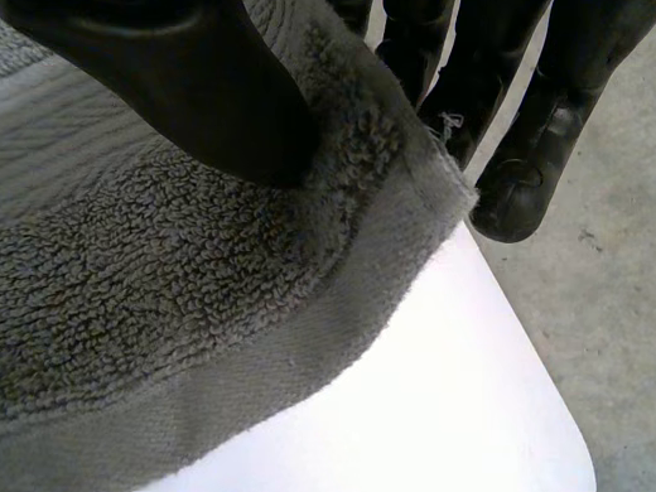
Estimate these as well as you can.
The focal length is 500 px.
How far are the surface at (585,419) and the surface at (644,239) from each other?
21.5 centimeters
distance from camera to the surface at (644,239)?
47.1 centimeters
Could you estimate how far the surface at (589,350) is from the camera?
52.4 centimeters
What depth does the camera see the surface at (543,232) at?
51.8 centimeters
How far is the surface at (613,418) from me, looking through this camera?
52.8 centimeters
What depth does the camera see the surface at (585,307) at?
51.4 centimeters
Camera distance of the surface at (585,419)?
54.3 centimeters
